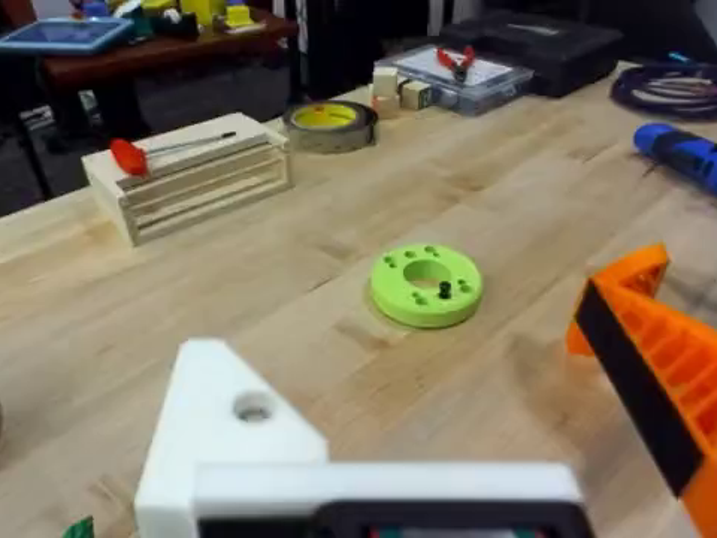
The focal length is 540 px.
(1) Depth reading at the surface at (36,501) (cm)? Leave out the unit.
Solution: 30.3
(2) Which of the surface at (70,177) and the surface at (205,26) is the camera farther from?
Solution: surface at (70,177)
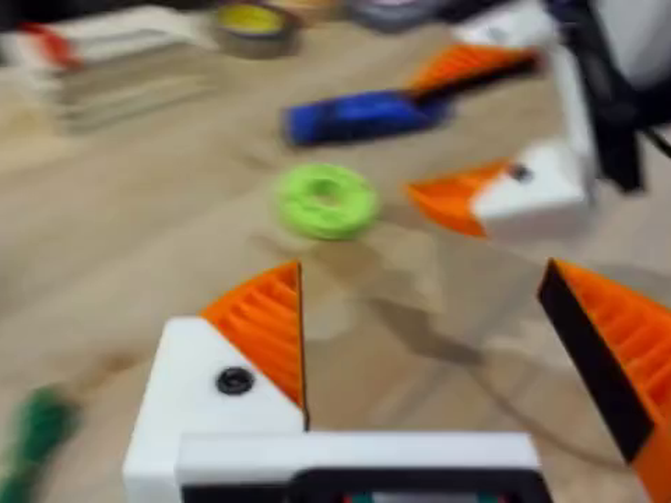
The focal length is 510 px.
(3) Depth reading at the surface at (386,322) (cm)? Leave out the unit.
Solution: 42.3
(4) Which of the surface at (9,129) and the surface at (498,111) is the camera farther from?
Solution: surface at (498,111)
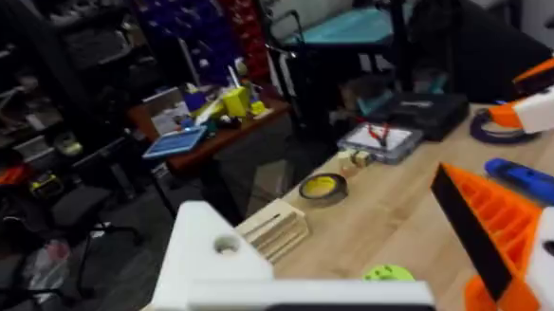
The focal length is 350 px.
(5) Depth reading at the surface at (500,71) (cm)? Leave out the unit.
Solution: 171.4
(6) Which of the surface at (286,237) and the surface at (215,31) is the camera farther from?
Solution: surface at (215,31)
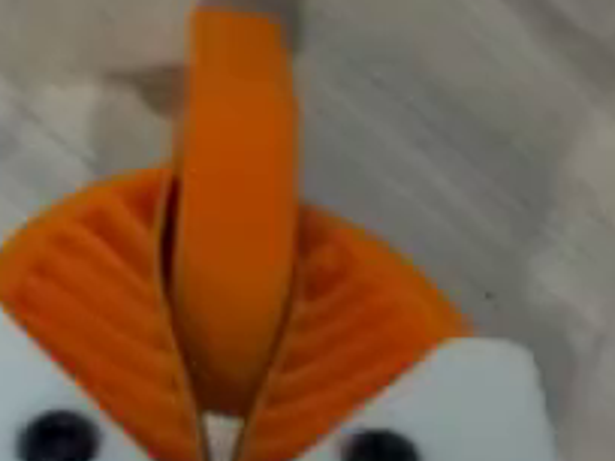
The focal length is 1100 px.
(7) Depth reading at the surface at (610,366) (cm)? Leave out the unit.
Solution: 30.3
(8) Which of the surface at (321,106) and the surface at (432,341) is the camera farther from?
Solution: surface at (321,106)
